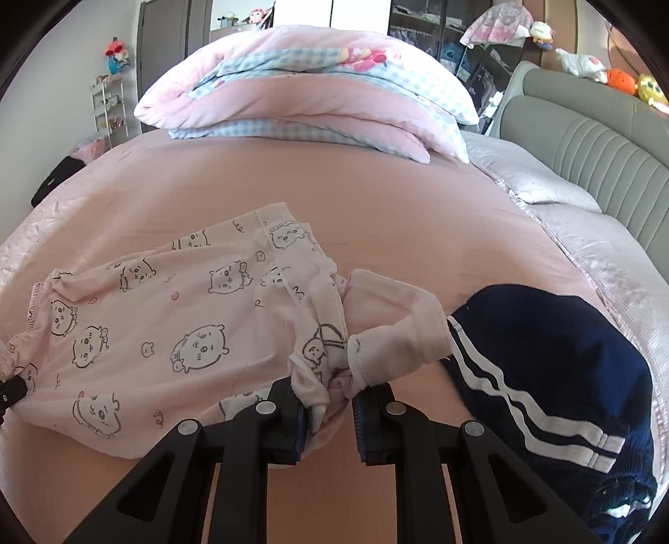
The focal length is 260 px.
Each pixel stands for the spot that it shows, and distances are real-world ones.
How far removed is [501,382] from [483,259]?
7.40 inches

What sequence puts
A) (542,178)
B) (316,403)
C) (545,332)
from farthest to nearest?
(542,178)
(545,332)
(316,403)

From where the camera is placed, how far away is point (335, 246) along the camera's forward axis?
11.28 inches

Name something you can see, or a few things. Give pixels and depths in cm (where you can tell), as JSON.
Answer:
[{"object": "grey headboard", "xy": [586, 146]}, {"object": "pants", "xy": [146, 327], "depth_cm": 16.1}, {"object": "bunched leg hems", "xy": [330, 368], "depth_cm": 9.6}]

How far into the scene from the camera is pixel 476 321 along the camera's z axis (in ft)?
0.69

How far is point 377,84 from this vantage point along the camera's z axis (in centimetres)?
47.5

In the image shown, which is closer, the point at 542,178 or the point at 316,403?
the point at 316,403

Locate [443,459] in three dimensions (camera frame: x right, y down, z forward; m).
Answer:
(0.034, 0.052, 0.063)

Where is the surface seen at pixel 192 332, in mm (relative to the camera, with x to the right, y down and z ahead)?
(-100, 28, 163)

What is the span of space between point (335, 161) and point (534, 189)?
524mm

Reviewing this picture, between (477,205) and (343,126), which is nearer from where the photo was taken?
(477,205)

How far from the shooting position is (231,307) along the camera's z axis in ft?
0.58

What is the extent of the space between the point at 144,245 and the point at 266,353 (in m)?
0.26

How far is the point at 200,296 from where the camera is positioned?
185 millimetres

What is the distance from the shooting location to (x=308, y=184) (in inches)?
15.84

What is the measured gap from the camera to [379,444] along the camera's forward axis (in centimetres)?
6.7

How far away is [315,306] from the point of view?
0.369ft

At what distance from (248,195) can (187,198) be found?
0.11m
